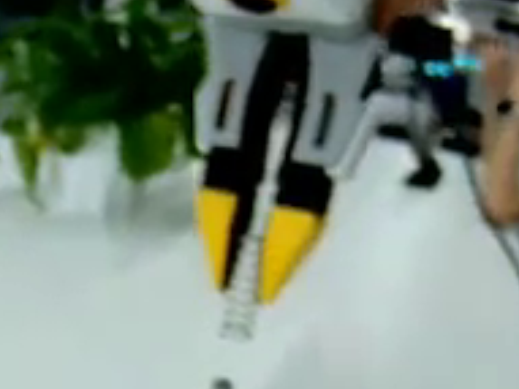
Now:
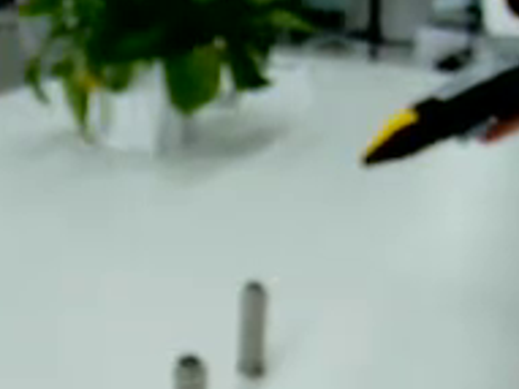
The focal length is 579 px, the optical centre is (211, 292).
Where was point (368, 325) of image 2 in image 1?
out of view
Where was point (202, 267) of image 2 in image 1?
[157, 351]
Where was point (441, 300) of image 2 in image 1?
out of view
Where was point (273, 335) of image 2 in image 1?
out of view
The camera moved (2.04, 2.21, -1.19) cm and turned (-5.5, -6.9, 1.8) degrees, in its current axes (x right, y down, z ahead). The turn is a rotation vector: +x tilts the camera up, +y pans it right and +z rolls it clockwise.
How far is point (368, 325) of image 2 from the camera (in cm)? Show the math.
In image 1: out of view, so can't triangulate
Depth ≈ 38.6 cm
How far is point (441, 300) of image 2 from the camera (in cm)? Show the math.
In image 1: out of view, so can't triangulate
Depth ≈ 41.4 cm
